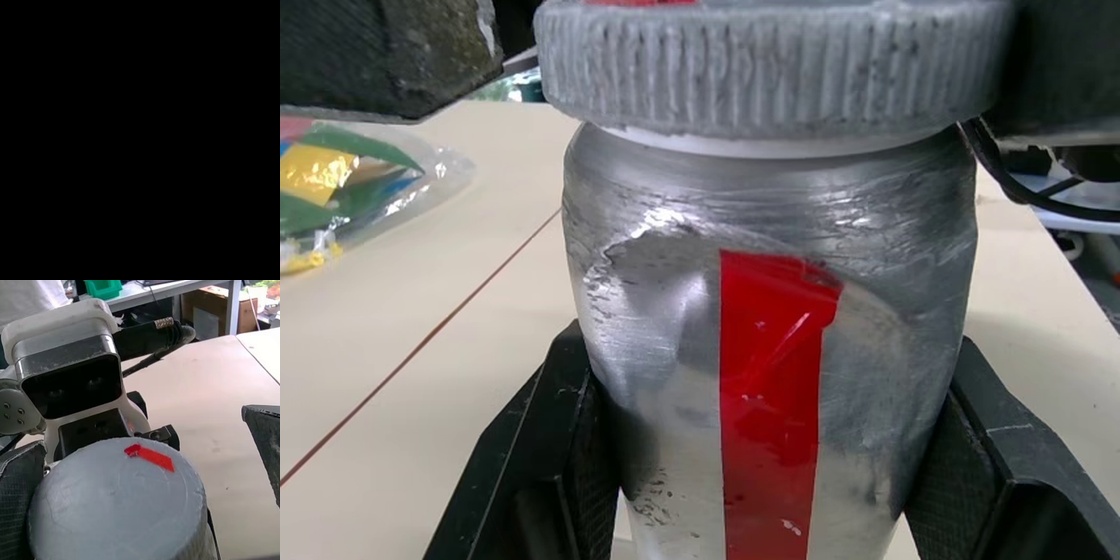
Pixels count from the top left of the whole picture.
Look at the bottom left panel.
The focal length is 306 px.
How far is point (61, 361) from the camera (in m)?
0.116
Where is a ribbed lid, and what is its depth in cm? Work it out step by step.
Pixel: (117, 506)
Opposite edges: (29, 520), (205, 498)
Apparent size = √((205 - 29)² + (520 - 498)²) = 177 px
Actual size ≈ 4.6 cm
Distance from the camera = focal length × actual size / apparent size = 306 × 4.6 / 177 = 8.0 cm
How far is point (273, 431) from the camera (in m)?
0.083
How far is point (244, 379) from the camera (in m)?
0.484
